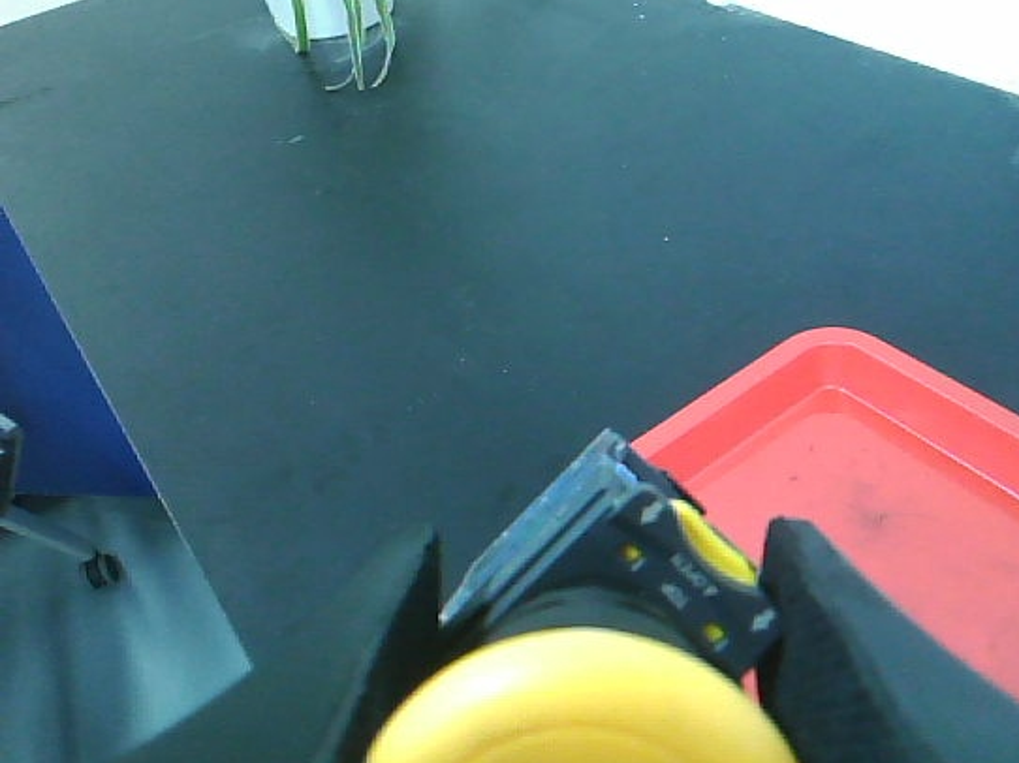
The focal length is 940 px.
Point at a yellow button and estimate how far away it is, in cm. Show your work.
Pixel: (704, 536)
Edges: (674, 510), (751, 583)
Span in the image = √((751 - 674)² + (583 - 510)²) = 106 px
Physical span ≈ 1.3 cm
Distance = focal length · physical span / span in the image = 940 · 1.3 / 106 = 11.5 cm
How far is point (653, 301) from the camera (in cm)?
65.2
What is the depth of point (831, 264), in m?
0.662
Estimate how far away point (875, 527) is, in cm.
48.4
